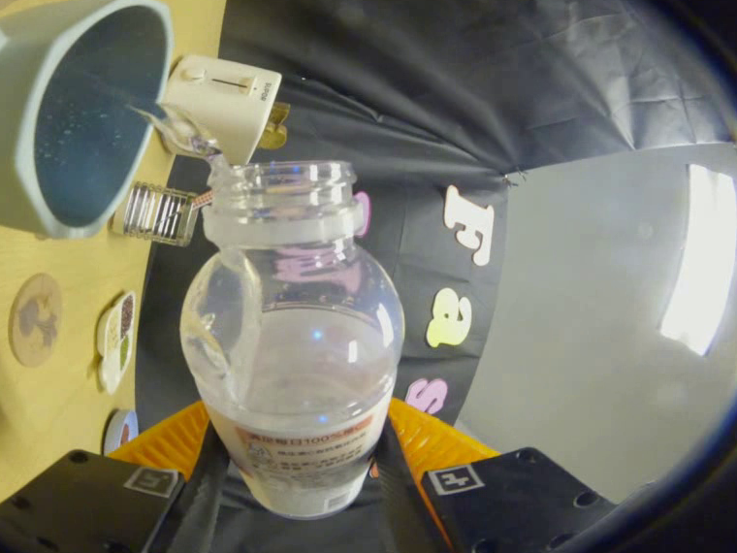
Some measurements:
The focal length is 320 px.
- Need depth of the black cloth wall at <417, 82> from the camera. Use a full sentence.
- The depth of the black cloth wall at <417, 82> is 81.0 cm.
- Need depth of the white toaster at <223, 102> from the camera. Use a full sentence.
- The depth of the white toaster at <223, 102> is 31.9 cm.
- Need depth of the spot at <219, 381> from the camera. Use a full sentence.
- The depth of the spot at <219, 381> is 7.4 cm.
- Need depth of the spot at <38, 267> from the camera. Use a full sentence.
- The depth of the spot at <38, 267> is 12.9 cm.
- Need depth of the spot at <559, 157> from the camera. Use a full sentence.
- The depth of the spot at <559, 157> is 118.0 cm.
